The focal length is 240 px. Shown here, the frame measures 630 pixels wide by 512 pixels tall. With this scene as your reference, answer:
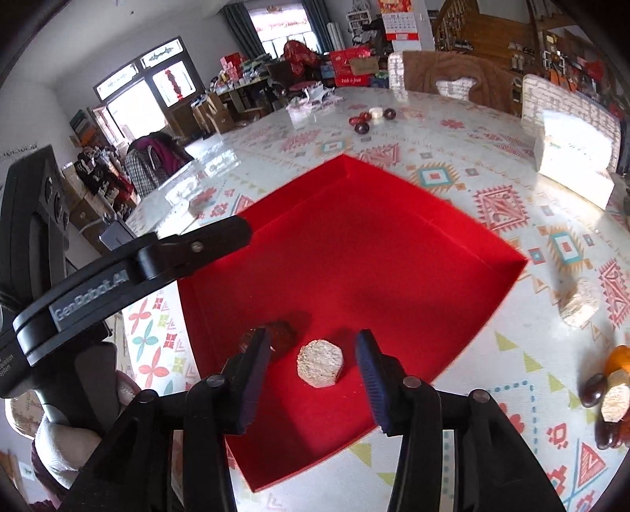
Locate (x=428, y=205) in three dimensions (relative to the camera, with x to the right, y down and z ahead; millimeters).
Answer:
(107, -61, 197)

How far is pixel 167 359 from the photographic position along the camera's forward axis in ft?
0.672

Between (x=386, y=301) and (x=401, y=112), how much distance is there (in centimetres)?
46.3

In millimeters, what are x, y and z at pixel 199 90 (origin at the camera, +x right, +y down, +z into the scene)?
(-2232, -3632, 3437)

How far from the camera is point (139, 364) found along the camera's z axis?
0.210m

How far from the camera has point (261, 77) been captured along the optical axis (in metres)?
2.609

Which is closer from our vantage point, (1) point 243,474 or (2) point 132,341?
(1) point 243,474

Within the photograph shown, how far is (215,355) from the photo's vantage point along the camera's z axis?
0.618 feet

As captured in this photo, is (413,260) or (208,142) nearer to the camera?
(413,260)

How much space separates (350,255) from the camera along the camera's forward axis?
0.215 metres

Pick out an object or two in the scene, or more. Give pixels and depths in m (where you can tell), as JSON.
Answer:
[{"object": "pale cut chunk", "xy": [320, 363], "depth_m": 0.147}, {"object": "white tissue box", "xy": [577, 166]}, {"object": "red tray", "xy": [394, 252], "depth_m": 0.203}]

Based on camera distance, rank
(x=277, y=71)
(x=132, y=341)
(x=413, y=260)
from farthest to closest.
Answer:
(x=277, y=71), (x=132, y=341), (x=413, y=260)

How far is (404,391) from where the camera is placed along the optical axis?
71 mm

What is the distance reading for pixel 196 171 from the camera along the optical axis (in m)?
0.505

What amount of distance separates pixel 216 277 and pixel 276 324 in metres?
0.114

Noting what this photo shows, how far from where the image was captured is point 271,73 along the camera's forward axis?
249.6 centimetres

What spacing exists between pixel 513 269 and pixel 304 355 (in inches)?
6.77

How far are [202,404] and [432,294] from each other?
0.555ft
